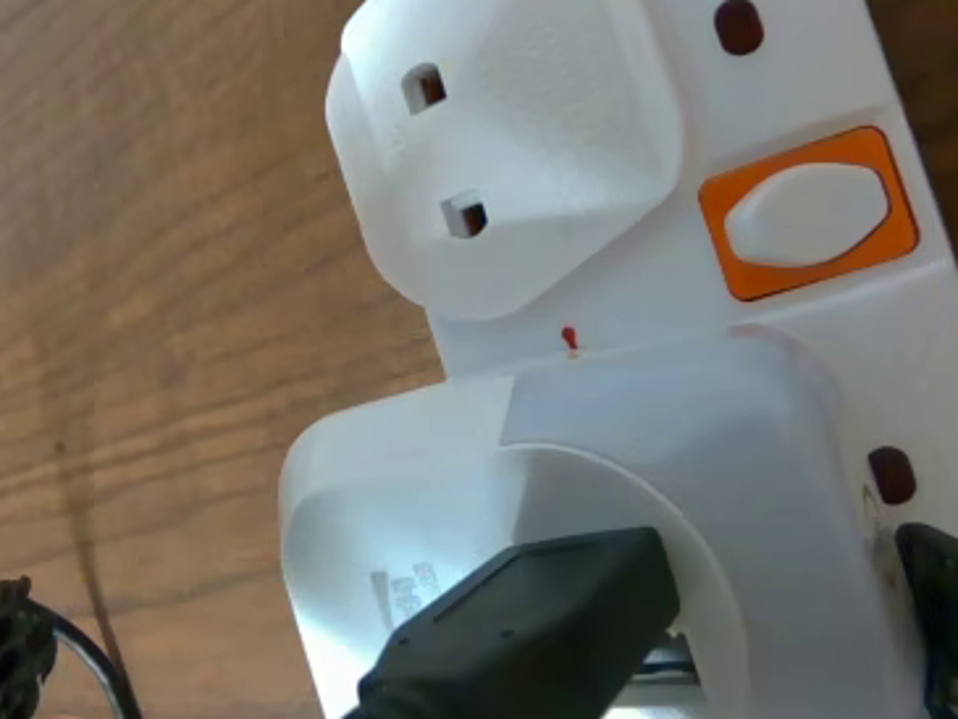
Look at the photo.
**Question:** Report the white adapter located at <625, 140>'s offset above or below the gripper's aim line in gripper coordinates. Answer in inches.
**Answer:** up by 1.9 inches

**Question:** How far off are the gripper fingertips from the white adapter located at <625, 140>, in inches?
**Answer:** 2.4 inches

